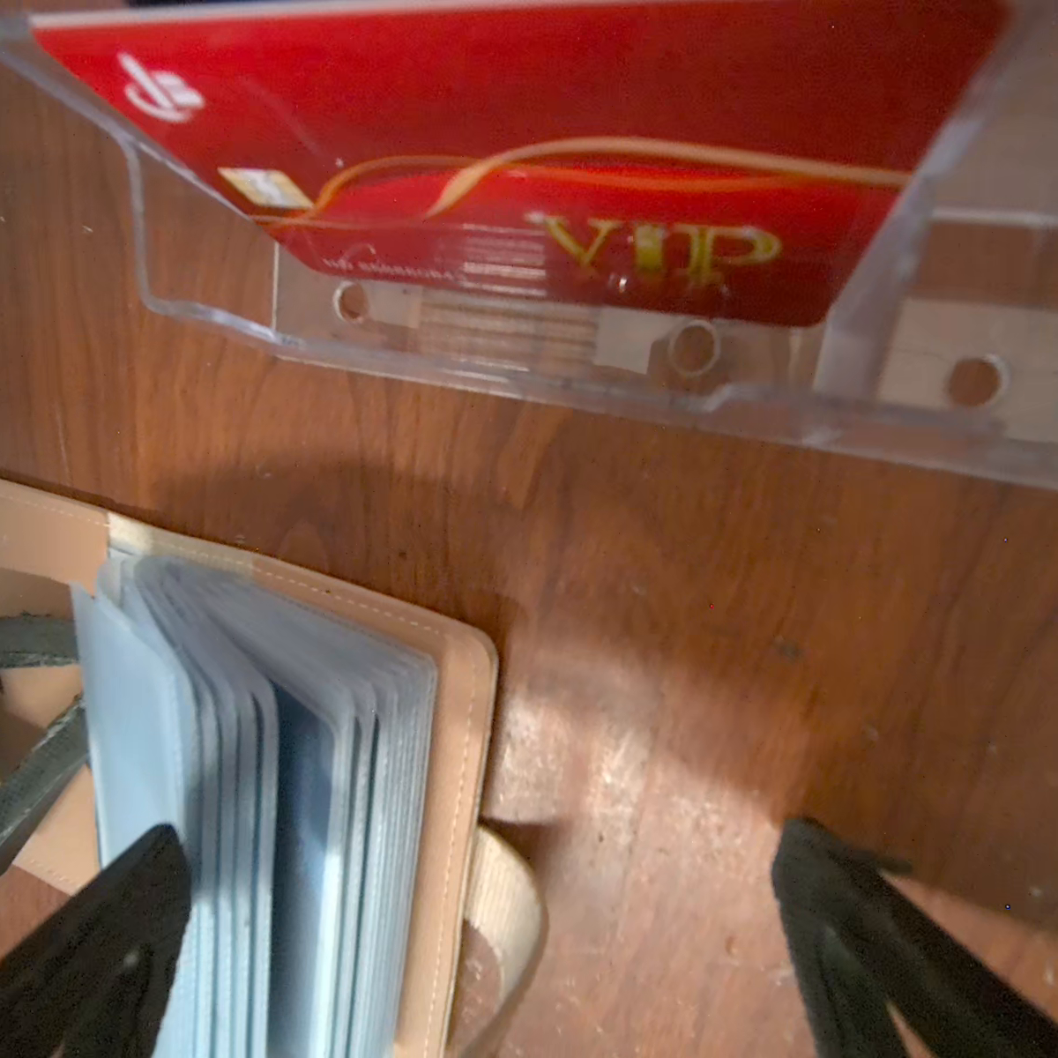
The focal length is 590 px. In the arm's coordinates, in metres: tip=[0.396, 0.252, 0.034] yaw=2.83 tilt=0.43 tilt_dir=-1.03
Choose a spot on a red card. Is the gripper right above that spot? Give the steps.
Red card: pixel (637, 156)
Spot straight below the gripper: (530, 777)
Gap right in the image ≈ 0.021 m
Gap up in the image ≈ 0.089 m
Image right, in the arm's axes = (cos(yaw), sin(yaw)) = (cos(2.83), sin(2.83)) = (-0.952, 0.307)
Image up, in the arm's axes = (-sin(yaw), cos(yaw)) = (-0.307, -0.952)
Move = gap right * image right + gap up * image up = 0.021 * (-0.952, 0.307) + 0.089 * (-0.307, -0.952) = (-0.047, -0.078) m
Target = tip + move = (0.396, 0.252) + (-0.047, -0.078) = (0.349, 0.174) m
Distance to move = sqrt((-0.047)^2 + (-0.078)^2) = 0.091 m
Lined up (within 0.02 m)? 0.091 >= 0.02, so no
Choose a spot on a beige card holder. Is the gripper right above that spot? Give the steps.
Beige card holder: pixel (32, 541)
Spot straight below the gripper: (530, 777)
Gap right in the image ≈ -0.135 m
Gap up in the image ≈ 0.033 m
Image right, in the arm's axes = (cos(yaw), sin(yaw)) = (cos(2.83), sin(2.83)) = (-0.952, 0.307)
Image up, in the arm's axes = (-sin(yaw), cos(yaw)) = (-0.307, -0.952)
Move = gap right * image right + gap up * image up = -0.135 * (-0.952, 0.307) + 0.033 * (-0.307, -0.952) = (0.118, -0.073) m
Target = tip + move = (0.396, 0.252) + (0.118, -0.073) = (0.514, 0.179) m
Distance to move = sqrt(0.118^2 + (-0.073)^2) = 0.139 m
Lined up (within 0.02 m)? 0.139 >= 0.02, so no
